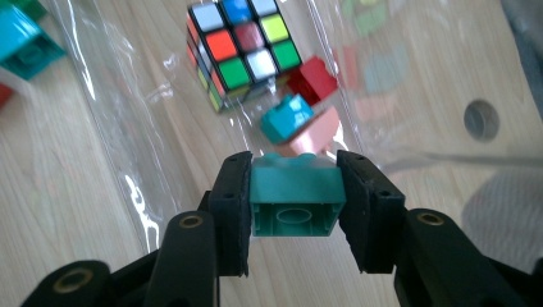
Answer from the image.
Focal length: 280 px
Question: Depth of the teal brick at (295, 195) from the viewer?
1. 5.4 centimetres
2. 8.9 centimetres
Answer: 2

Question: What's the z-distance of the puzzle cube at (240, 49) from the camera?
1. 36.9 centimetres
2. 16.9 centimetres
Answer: 2

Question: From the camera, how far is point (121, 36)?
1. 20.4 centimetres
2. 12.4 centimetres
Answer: 1

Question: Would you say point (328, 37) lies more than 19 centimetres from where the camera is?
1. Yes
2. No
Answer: 1

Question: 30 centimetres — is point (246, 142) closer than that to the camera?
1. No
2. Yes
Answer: 2

